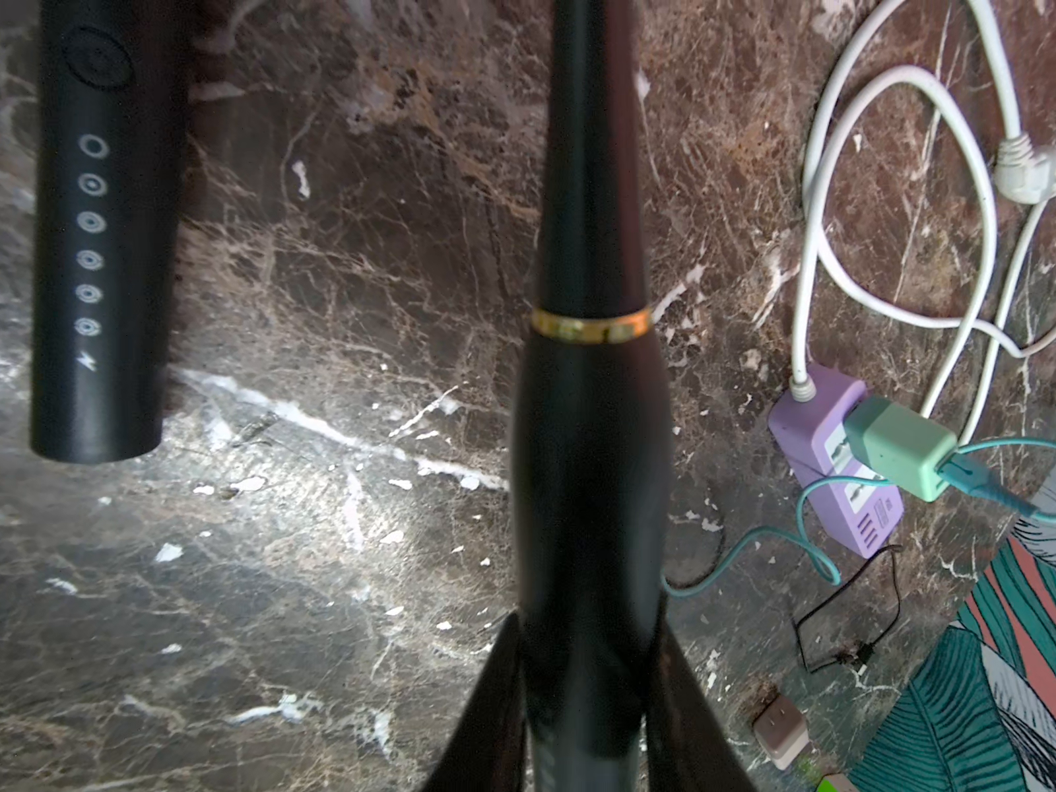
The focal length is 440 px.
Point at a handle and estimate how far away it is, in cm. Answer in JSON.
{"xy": [115, 45], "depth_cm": 9.4}
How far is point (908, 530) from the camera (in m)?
0.437
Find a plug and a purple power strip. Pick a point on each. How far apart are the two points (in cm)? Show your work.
Plug: at (779, 727), depth ≈ 39.0 cm
Purple power strip: at (858, 509), depth ≈ 30.4 cm
Offset across the image ≈ 20.3 cm
Depth offset = 39.0 − 30.4 = 8.6 cm
Total distance = √(offset across the image² + depth offset²) = √(20.3² + 8.6²) = 22.0 cm
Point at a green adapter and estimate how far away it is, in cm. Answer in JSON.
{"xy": [897, 441], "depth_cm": 23.3}
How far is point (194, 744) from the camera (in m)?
0.168
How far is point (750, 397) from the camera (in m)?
0.261
